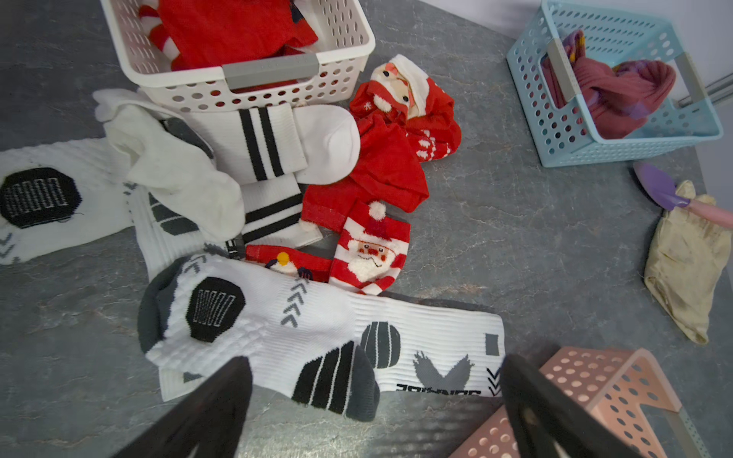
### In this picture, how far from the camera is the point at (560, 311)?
34.0 centimeters

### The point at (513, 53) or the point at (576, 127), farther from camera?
the point at (513, 53)

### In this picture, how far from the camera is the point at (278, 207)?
26.9 centimeters

